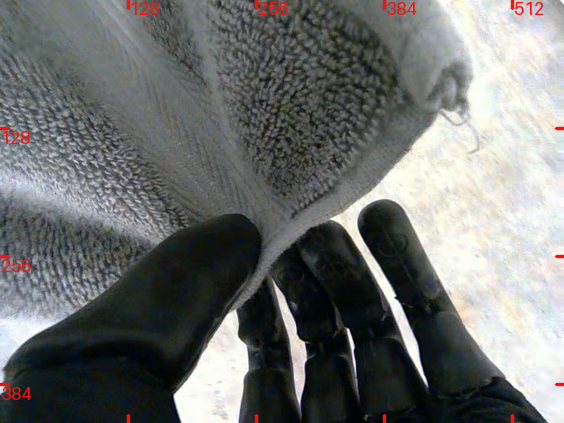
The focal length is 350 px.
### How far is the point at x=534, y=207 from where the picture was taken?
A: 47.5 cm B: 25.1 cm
A

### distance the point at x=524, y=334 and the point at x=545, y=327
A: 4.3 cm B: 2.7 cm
B

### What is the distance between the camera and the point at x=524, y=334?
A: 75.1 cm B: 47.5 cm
B

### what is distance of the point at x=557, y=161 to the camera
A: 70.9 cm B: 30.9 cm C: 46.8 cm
C

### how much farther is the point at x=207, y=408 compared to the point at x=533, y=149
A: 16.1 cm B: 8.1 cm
A

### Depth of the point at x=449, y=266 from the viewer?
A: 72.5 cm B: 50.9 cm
B

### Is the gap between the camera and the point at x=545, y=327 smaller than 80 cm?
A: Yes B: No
A

